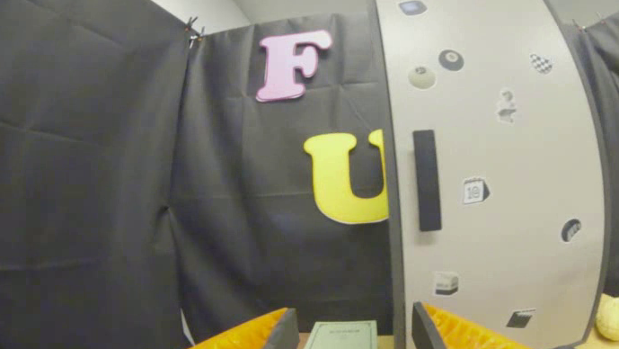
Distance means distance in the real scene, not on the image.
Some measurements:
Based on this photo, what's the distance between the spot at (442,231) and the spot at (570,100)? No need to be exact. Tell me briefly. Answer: The distance is about 37cm.
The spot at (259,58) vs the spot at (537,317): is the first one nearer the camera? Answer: No.
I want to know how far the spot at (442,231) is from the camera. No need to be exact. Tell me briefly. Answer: Around 39cm.
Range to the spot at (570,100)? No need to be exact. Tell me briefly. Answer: Somewhere near 34cm.
